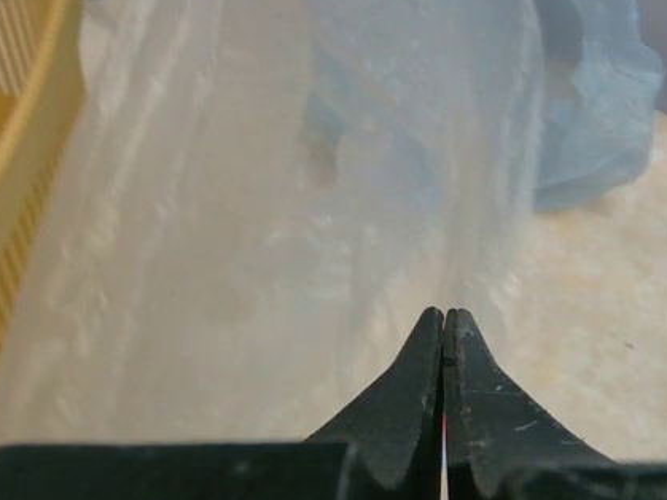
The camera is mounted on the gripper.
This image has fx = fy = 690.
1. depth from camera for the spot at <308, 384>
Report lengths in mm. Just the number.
465
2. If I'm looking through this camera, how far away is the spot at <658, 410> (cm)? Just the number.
46.8
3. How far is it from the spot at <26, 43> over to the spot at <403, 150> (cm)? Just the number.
31.2
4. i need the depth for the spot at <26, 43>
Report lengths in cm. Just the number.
29.1
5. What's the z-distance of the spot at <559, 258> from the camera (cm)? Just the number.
54.0
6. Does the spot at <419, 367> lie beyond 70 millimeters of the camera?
Yes.
